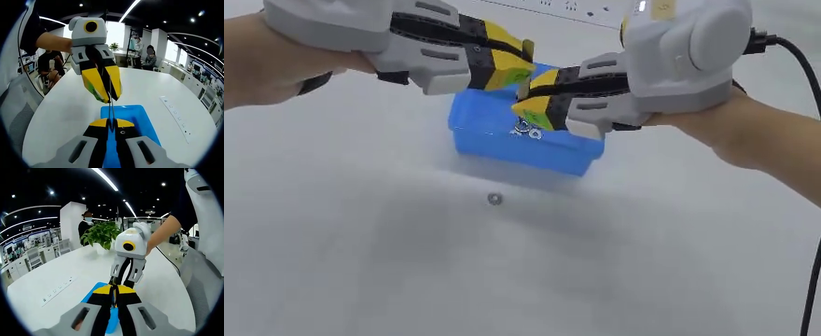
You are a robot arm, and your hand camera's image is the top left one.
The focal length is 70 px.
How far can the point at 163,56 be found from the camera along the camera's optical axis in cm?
316.8

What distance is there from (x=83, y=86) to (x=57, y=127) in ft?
0.776

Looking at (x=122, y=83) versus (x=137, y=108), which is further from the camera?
(x=122, y=83)

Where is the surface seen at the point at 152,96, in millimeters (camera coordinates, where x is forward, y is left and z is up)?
(332, -202, -56)

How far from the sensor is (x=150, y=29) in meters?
3.030

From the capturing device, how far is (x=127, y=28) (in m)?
3.241

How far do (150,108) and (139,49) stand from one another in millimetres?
1935

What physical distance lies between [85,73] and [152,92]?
1.245ft

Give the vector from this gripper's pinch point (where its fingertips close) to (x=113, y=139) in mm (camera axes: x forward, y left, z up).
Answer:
(25, 2, -76)

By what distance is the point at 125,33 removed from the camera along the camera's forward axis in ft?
11.118

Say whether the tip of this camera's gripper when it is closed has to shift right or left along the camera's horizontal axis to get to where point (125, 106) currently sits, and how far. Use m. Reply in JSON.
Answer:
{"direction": "right", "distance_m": 0.031}

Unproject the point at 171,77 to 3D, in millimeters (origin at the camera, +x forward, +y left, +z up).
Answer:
(665, -700, 89)

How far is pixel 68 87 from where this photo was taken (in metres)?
0.329

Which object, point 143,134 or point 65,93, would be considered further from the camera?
point 65,93

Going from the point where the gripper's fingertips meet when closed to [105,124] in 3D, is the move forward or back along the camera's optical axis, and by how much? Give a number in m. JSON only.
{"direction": "back", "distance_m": 0.038}

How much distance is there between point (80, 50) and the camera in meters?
0.122

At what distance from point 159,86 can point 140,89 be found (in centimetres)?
17.4

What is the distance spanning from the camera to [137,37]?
4.657 feet

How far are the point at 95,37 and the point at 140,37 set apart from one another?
66.96 inches

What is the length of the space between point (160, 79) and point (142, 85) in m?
0.300

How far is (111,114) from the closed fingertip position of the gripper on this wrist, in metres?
0.075

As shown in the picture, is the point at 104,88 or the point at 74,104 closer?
the point at 104,88

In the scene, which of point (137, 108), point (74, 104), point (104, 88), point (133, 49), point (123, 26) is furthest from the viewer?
point (123, 26)

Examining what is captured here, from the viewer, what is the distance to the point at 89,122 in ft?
0.630

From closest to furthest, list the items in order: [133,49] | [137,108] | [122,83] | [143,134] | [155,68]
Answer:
[143,134] → [137,108] → [122,83] → [133,49] → [155,68]

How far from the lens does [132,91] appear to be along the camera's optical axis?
35.4 centimetres

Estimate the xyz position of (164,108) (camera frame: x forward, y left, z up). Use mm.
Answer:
(258, -231, -104)
